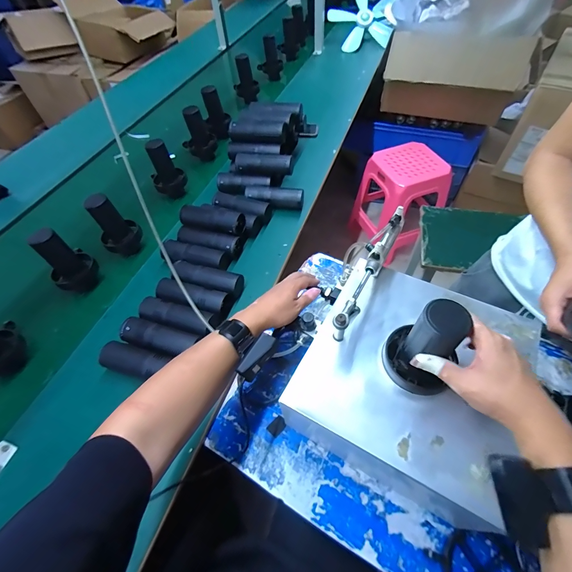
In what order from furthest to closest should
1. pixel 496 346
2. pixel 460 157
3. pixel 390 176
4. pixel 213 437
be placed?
1. pixel 460 157
2. pixel 390 176
3. pixel 213 437
4. pixel 496 346

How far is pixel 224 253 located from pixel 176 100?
96.2 centimetres

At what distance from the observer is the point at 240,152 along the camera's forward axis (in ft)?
3.010

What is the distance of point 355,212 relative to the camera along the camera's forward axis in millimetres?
1774

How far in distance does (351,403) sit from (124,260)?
2.223ft

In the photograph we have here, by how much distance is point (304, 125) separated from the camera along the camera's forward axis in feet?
3.361

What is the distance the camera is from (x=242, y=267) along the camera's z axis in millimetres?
778

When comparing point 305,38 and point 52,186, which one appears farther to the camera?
point 305,38

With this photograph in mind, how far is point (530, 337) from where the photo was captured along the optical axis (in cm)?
46.7

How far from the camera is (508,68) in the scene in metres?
1.265

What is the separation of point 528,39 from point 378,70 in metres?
0.585

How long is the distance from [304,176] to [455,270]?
527 millimetres

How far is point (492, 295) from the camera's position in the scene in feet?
2.249

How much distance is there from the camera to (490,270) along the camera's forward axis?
0.690 meters

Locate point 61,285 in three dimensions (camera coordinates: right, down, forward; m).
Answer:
(-0.524, -0.001, 0.719)

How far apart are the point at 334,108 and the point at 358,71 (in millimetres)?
372

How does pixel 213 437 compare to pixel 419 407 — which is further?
pixel 213 437

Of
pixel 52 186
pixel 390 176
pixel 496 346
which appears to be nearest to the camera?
pixel 496 346

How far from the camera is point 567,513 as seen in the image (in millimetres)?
273

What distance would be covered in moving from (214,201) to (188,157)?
0.350 meters

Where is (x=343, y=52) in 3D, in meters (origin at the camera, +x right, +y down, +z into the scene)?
(0.305, -1.237, 1.633)

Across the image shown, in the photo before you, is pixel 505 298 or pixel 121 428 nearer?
pixel 121 428

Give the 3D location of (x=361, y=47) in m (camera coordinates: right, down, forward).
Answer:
(0.399, -1.260, 1.625)
